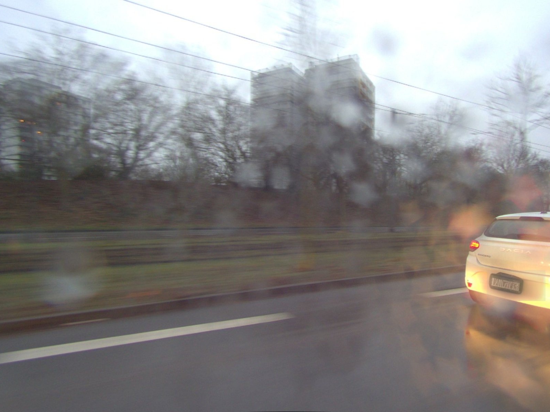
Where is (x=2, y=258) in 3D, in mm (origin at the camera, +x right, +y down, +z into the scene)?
(-6620, 1214, 8554)

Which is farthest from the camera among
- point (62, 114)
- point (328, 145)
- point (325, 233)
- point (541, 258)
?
point (328, 145)

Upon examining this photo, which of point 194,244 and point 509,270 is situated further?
point 194,244

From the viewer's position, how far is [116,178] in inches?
1196

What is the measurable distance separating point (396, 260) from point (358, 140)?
79.6 ft

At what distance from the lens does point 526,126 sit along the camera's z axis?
12212mm

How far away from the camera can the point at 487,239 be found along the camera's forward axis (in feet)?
13.9

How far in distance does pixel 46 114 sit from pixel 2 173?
10.1 metres

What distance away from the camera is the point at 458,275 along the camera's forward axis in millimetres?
4531

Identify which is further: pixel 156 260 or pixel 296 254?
pixel 296 254

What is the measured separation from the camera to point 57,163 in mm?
23663

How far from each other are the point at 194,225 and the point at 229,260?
16.9 metres

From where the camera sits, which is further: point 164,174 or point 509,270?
point 164,174

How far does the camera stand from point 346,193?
43.4 m

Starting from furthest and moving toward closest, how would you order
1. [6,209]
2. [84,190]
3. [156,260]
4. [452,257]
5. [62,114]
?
[84,190] → [62,114] → [6,209] → [156,260] → [452,257]

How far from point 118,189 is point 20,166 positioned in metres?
8.99

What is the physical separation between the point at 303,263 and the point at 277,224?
816 inches

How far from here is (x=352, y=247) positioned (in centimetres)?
1129

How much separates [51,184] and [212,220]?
1200 centimetres

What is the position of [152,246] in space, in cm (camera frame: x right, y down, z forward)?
(-383, 122, 1084)

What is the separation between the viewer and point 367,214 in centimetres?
3823

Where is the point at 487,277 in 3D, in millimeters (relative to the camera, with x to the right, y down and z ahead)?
(2724, 884, 4211)

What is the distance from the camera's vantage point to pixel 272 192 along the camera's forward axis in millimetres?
36935
